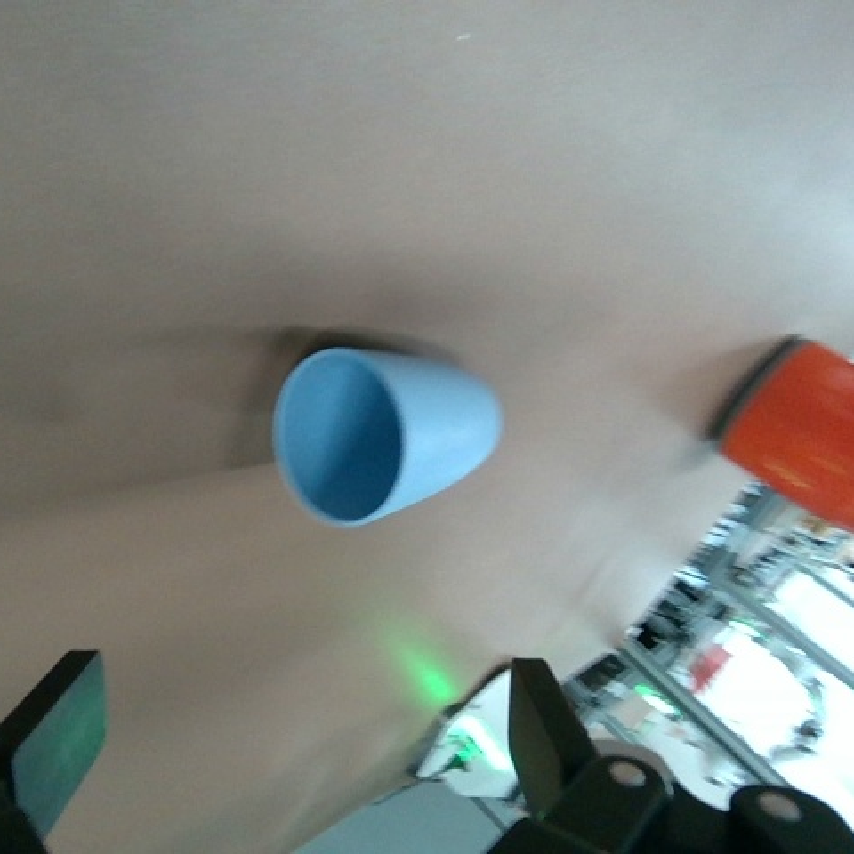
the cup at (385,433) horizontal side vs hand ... Right.
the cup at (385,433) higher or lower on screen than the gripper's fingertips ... Higher.
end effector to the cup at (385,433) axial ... 8 in.
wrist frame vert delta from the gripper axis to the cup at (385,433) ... Up 2 in.
